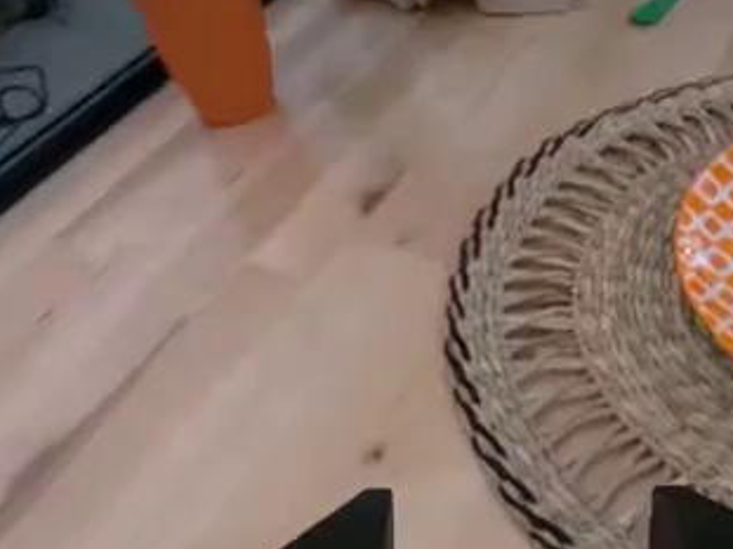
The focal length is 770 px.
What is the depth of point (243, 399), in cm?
36.3
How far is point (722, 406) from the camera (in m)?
0.321
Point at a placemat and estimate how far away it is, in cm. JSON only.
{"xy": [545, 404], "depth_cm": 33.4}
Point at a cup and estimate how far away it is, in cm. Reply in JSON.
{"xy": [203, 31], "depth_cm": 45.7}
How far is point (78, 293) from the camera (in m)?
0.427
